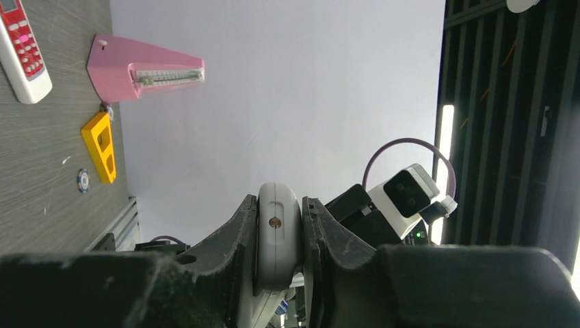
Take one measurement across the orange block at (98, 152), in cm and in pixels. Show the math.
Actual span: about 12.2 cm
Opposite edges: (94, 117), (102, 181)
Span in the image = sqrt((102 - 94)^2 + (181 - 117)^2) = 64 px
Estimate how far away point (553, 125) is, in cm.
197.2
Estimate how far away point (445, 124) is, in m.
2.480
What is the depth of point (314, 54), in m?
0.822
